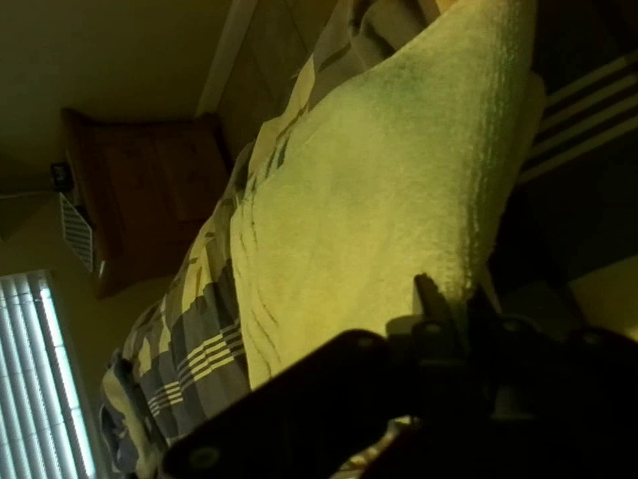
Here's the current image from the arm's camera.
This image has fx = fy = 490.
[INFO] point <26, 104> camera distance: 1.9 m
